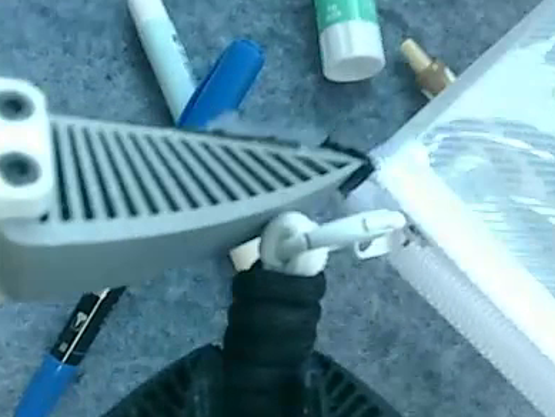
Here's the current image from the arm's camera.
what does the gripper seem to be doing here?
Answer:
handling a pouch's zipper, maybe opening or closing it
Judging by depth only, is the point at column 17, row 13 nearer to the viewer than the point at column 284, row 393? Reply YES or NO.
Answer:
NO
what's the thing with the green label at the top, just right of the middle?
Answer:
looks like a glue stick
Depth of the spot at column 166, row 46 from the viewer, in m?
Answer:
0.218 metres or so.
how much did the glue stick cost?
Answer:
can't tell from the photo
